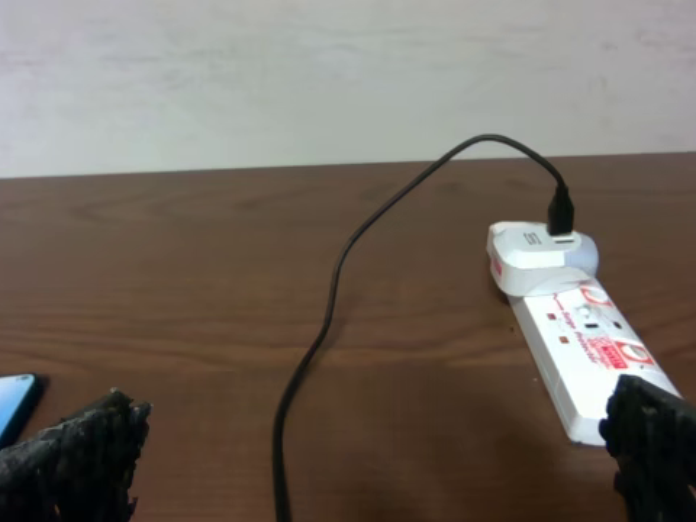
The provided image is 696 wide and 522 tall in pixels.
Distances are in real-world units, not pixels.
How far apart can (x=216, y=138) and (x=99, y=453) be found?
22.00 inches

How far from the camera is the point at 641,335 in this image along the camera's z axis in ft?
1.072

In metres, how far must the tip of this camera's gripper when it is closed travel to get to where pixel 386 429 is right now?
0.194

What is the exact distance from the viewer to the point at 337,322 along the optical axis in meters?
0.358

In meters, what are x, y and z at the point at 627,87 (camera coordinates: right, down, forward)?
(0.334, -0.207, 0.550)

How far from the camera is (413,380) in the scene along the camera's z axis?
305mm

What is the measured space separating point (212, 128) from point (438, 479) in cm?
49.2

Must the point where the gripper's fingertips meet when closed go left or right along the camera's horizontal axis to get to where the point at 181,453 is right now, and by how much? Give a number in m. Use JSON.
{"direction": "left", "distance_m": 0.097}

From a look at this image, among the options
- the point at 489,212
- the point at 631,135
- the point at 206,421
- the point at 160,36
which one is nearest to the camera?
the point at 206,421

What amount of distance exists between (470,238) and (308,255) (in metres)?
0.155

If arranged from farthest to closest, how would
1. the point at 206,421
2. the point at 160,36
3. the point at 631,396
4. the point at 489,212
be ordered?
the point at 160,36, the point at 489,212, the point at 206,421, the point at 631,396

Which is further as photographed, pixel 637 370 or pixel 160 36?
pixel 160 36

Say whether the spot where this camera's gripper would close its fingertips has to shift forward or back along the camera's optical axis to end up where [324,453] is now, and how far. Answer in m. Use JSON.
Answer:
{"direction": "forward", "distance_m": 0.171}

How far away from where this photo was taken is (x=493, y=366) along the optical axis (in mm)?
312

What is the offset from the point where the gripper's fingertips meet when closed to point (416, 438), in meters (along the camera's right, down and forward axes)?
(0.038, 0.068, 0.175)

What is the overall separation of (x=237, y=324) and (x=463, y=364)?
17.1 centimetres

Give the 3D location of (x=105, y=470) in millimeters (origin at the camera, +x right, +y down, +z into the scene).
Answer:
(-44, 38, 86)

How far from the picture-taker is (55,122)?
588mm

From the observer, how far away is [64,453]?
7.5cm

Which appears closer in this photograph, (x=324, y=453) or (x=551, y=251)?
(x=324, y=453)

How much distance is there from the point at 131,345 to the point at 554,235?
0.318m

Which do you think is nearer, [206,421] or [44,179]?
[206,421]

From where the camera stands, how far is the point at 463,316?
1.161 ft

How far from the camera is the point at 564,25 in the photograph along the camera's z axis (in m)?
0.515

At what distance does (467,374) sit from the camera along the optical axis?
0.307 m

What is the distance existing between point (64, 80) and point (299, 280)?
40.3 centimetres

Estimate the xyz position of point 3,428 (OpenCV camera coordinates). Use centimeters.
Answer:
(-20.6, 10.0, 28.4)
